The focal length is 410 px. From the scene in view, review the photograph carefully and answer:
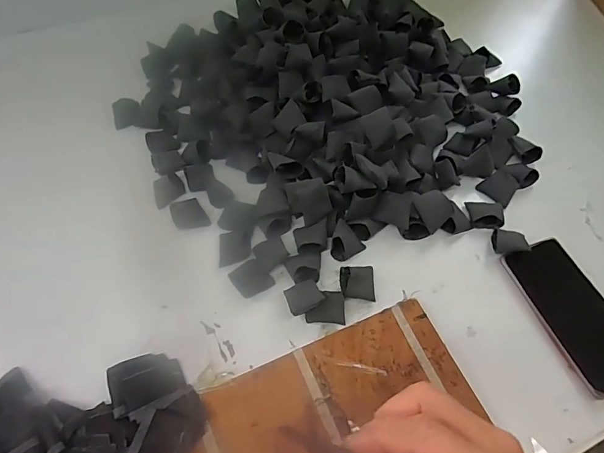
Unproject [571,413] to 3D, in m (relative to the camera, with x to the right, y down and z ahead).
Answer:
(0.256, 0.177, 0.379)

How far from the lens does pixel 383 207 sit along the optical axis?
46.8cm

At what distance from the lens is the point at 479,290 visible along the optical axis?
17.50 inches

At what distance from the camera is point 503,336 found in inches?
16.41

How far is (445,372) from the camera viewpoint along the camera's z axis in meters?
0.39

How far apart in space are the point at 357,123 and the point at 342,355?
27.4 cm

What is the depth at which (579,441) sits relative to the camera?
1.201 ft

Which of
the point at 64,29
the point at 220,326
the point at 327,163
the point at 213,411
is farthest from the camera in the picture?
the point at 64,29

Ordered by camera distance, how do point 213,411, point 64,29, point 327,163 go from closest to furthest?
point 213,411 < point 327,163 < point 64,29

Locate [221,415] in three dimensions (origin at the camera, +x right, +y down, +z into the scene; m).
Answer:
(-0.072, 0.171, 0.373)

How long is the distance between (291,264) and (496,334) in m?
0.23

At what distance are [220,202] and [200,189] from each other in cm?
3.4

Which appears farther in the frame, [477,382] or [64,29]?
[64,29]

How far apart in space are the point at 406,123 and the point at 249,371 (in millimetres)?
360

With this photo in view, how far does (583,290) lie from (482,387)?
16.5 centimetres

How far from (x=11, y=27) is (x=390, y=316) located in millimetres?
796

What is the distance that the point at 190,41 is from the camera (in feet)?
2.16

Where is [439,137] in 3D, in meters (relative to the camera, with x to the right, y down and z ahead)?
(0.180, -0.117, 0.528)

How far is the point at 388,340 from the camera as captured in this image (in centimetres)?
40.5

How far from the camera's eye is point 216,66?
635 mm

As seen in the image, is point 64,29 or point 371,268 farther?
point 64,29

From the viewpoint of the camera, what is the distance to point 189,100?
600 millimetres
